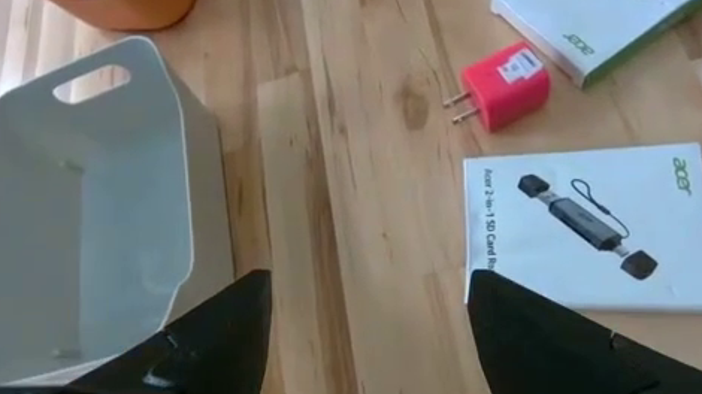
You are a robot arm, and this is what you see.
> Pixel (x=265, y=297) and pixel (x=414, y=91): which of them is farther from the lens?
(A) pixel (x=265, y=297) (B) pixel (x=414, y=91)
(B)
> From where the camera is, is pixel (x=559, y=382) the more distant one compared to pixel (x=97, y=257)?
(A) No (B) Yes
(A)
> Give me the range from the camera to pixel (x=235, y=52).
(A) 14.5 centimeters (B) 38.7 centimeters (C) 23.7 centimeters (D) 8.8 centimeters
(B)
> How far do you reckon pixel (x=559, y=382) is from pixel (x=414, y=91)?
(A) 57.1 centimeters (B) 27.7 centimeters
(B)
> depth of pixel (x=327, y=20)
(A) 11.7 centimeters (B) 20.9 centimeters (C) 37.2 centimeters
(C)
> What's the distance from my viewpoint to pixel (x=380, y=69)?
(A) 12.2 centimeters (B) 20.4 centimeters (C) 34.3 centimeters
(C)
> If you stretched a string from pixel (x=380, y=69) straight to pixel (x=265, y=297), how long would it be?
(A) 27.5 centimeters (B) 47.7 centimeters
(A)
